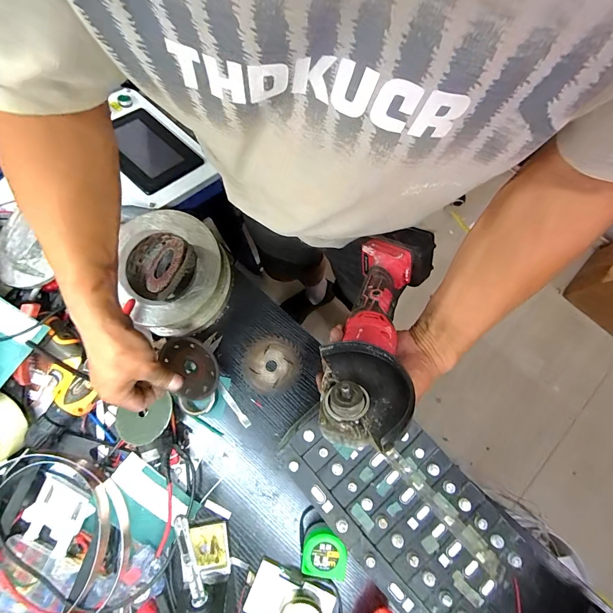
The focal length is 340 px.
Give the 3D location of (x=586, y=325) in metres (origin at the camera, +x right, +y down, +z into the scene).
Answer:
(1.065, 0.073, 1.280)

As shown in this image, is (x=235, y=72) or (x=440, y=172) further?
(x=440, y=172)

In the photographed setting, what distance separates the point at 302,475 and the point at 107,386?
0.271 m

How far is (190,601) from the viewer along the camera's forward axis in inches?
17.92

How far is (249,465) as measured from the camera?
1.782ft

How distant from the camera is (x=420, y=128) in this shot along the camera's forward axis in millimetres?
228

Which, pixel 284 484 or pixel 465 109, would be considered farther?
pixel 284 484

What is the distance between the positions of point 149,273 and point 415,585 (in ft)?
1.933

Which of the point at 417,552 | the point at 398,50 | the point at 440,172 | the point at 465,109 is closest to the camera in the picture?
the point at 398,50

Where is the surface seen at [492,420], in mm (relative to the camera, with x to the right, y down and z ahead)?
(723, 445, 1305)

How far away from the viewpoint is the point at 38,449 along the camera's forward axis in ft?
1.658

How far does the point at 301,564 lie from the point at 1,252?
2.326 ft

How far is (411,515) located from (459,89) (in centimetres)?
47.5

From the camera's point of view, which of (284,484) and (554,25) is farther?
(284,484)

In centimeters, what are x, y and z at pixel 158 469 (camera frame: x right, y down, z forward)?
(-22.8, 25.0, 51.5)

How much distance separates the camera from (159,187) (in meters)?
0.694

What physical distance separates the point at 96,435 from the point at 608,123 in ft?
2.373

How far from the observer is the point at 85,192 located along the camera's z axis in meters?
0.323

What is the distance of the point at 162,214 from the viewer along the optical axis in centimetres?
55.1

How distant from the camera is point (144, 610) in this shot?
486mm

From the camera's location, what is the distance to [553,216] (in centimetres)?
31.2

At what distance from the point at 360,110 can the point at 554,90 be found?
0.115m

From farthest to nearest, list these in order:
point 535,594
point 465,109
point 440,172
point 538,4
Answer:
point 535,594 > point 440,172 > point 465,109 > point 538,4
